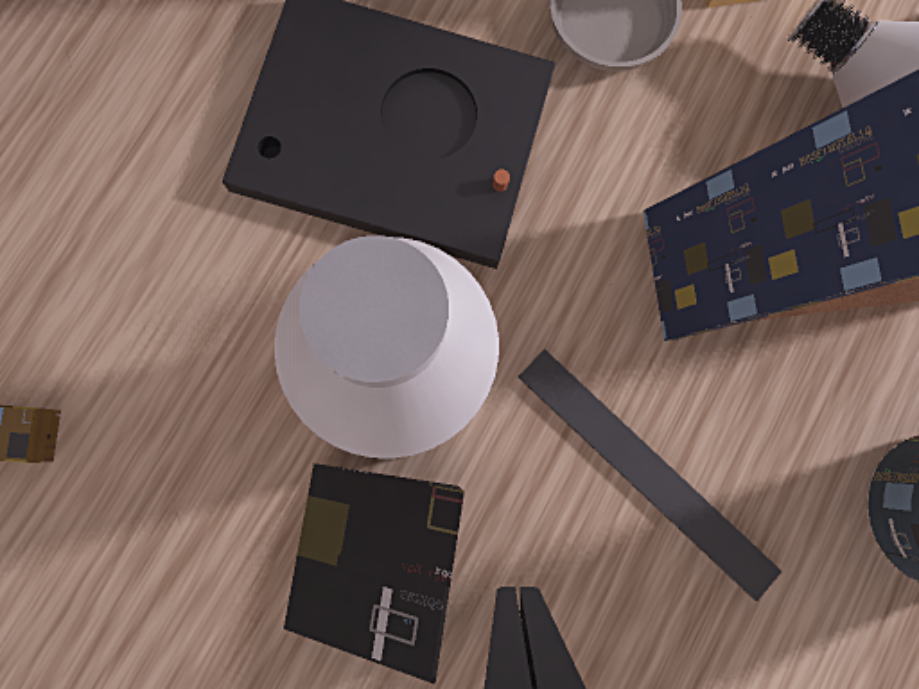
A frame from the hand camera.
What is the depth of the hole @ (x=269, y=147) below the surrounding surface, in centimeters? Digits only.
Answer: 1.0
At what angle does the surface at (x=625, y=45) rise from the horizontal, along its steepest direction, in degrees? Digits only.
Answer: 0
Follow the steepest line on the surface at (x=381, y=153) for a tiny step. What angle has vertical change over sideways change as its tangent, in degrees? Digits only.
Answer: 0
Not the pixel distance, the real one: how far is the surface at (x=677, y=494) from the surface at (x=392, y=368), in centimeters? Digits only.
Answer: 20.9
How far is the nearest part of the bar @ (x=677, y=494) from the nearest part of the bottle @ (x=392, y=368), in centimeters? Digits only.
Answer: 2.1
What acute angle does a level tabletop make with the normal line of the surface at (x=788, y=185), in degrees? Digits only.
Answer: 23
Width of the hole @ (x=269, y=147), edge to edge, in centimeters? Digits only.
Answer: 1.0
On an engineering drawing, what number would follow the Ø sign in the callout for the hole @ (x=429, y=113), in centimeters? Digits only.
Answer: 4.3
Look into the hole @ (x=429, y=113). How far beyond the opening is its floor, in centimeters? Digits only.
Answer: 0.4
